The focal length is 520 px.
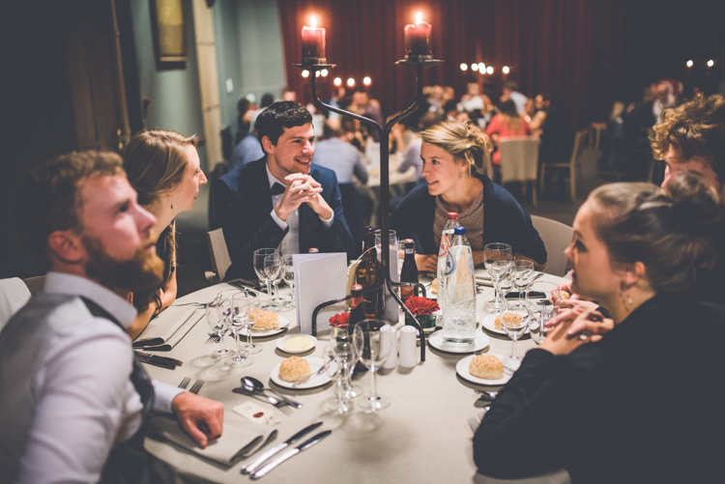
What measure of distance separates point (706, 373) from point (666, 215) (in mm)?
311

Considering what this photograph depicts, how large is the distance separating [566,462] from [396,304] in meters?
0.77

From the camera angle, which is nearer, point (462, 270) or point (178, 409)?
point (178, 409)

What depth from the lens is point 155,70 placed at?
5090 millimetres

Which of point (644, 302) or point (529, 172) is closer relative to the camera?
point (644, 302)

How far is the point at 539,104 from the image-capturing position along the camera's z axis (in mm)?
9320

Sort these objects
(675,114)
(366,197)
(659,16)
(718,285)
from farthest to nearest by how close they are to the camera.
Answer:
(659,16), (366,197), (675,114), (718,285)

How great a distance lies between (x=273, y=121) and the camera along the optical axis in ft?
7.93

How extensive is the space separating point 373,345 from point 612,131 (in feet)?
30.2

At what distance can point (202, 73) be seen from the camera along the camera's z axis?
686 centimetres

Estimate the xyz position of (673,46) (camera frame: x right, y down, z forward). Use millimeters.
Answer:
(6497, -4082, 10836)

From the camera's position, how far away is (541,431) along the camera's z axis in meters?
0.98

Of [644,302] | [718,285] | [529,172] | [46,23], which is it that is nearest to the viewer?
[644,302]

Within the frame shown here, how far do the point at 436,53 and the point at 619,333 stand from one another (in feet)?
42.1

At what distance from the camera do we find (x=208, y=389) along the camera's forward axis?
134 cm

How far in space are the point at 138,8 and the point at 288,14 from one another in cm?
871

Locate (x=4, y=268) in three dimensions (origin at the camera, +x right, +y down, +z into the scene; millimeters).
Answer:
(-2386, 174, 3453)

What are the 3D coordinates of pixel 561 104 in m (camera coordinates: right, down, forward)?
(4.60, -3.18, 11.99)

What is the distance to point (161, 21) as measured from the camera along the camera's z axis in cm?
512

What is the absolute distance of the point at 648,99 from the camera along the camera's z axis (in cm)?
869

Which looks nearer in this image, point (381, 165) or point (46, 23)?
point (381, 165)

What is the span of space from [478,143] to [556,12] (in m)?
10.8

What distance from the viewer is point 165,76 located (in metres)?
5.39
